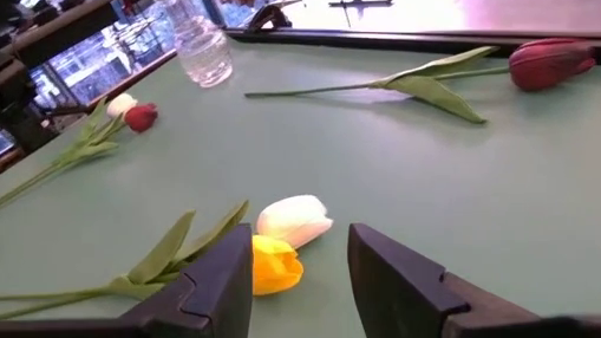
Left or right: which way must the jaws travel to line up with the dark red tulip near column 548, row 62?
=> right
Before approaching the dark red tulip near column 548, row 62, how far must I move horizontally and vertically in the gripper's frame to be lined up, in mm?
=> right by 175 and up by 36
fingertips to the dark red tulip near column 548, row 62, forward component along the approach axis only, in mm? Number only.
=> 170
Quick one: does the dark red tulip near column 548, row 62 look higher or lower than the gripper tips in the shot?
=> higher
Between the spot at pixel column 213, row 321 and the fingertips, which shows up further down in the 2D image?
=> the spot at pixel column 213, row 321
